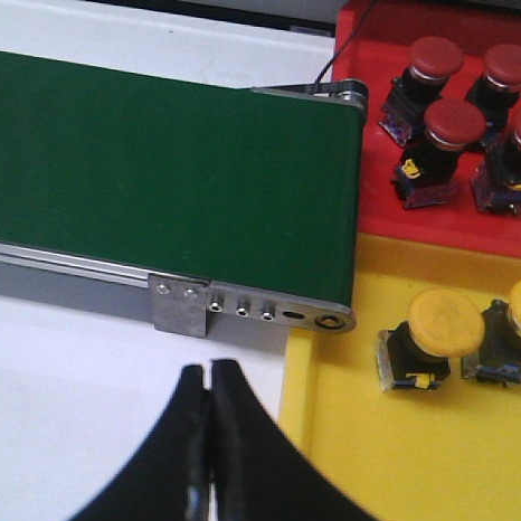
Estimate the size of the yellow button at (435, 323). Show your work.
True size: about 3.6 cm
Opposite edges: (408, 323), (483, 323)
Size in the image = 483 - 408 = 75 px
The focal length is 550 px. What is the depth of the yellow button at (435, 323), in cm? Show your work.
Distance from the camera = focal length * true size / size in the image = 550 * 3.6 / 75 = 26.4 cm
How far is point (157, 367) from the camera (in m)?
0.34
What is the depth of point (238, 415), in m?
0.09
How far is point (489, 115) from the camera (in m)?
0.41
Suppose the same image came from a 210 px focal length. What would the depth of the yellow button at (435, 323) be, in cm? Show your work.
Distance from the camera = focal length * true size / size in the image = 210 * 3.6 / 75 = 10.1 cm
